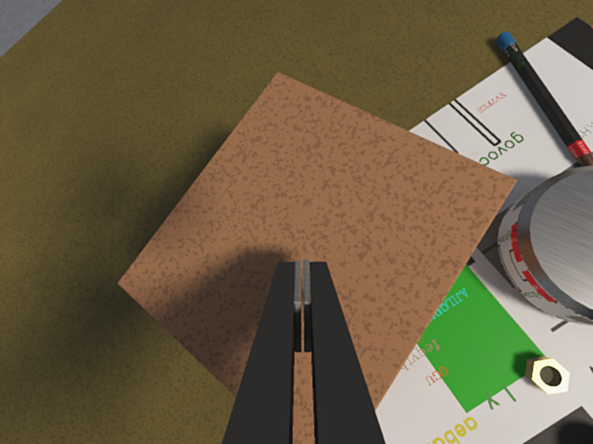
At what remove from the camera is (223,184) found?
0.438ft

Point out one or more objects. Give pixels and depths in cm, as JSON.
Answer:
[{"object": "pencil", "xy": [545, 100], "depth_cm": 20.4}, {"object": "nut", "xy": [557, 371], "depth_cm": 16.4}, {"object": "box", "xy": [316, 208], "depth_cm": 12.1}]

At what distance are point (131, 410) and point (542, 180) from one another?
1.060ft

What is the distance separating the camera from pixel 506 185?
4.26 inches

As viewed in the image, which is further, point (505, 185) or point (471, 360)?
point (471, 360)

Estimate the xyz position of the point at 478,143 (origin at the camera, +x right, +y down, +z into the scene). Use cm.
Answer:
(12.9, -5.5, 21.3)

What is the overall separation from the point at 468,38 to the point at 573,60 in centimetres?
7.2

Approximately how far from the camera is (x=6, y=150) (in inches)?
12.47

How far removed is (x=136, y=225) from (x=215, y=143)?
0.097 m

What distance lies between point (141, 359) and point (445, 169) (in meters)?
0.237

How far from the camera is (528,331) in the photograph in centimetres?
17.7

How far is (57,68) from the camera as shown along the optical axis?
13.19 inches

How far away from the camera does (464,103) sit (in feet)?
0.733

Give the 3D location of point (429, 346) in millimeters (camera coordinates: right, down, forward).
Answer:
(82, 77, 186)

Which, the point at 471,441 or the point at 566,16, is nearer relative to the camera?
the point at 471,441

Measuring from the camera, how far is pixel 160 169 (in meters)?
0.267

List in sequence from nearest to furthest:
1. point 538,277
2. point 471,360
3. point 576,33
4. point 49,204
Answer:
1. point 538,277
2. point 471,360
3. point 576,33
4. point 49,204

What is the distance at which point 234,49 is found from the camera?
28.7 centimetres
